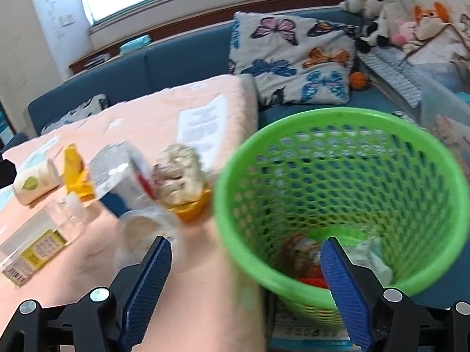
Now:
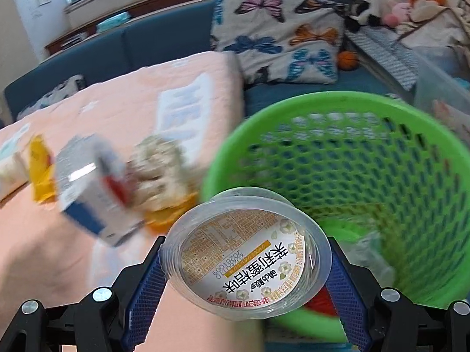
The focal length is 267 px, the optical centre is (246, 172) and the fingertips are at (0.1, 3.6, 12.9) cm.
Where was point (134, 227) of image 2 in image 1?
[158, 215]
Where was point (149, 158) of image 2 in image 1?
[172, 161]
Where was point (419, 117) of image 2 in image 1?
[405, 126]
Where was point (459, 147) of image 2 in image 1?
[442, 150]
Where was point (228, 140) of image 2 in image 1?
[239, 149]
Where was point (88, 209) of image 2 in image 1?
[122, 198]
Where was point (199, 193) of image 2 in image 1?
[212, 191]
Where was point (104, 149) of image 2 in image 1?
[134, 153]
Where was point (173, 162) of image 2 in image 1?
[192, 165]
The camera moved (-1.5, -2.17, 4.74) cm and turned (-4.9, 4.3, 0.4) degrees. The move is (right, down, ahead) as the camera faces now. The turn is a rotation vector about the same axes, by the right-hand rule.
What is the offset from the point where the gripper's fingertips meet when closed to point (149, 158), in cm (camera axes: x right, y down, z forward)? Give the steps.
Same point in image 1: (172, 161)
Lens distortion: small
Without the rotation = (172, 161) rotated by (4.9, -4.3, -0.4) degrees = (149, 138)
Parallax in y = 138 - 158 = -20 px
Pixels from centre = 138 - 172 = -34 px
Depth = (focal length × move down - pixels from centre × move ahead) / parallax = (267 × (-2.17) - (-34) × 4.74) / (-20) = (-579.39 - (-161.16)) / (-20) = -418.23 / (-20) = 20.9 cm
Right of the camera ≈ -7.9 cm
Down from the camera ≈ -1.1 cm
Offset = (right, down, depth) - fingertips = (-7.9, -1.1, 20.9) - (0.1, 3.6, 12.9) = (-8.0, -4.7, 8.0) cm
If I closed now, would that point be between the fingertips? no
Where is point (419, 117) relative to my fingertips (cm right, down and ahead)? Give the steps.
Same point in image 1: (405, 126)
Lens distortion: too large to triangulate
Depth ≈ 25.1 cm
Right of the camera ≈ 19.6 cm
Down from the camera ≈ -6.2 cm
Offset = (right, down, depth) - fingertips = (19.6, -6.2, 25.1) - (0.1, 3.6, 12.9) = (19.5, -9.8, 12.2) cm
If I closed now, would that point be between the fingertips? no
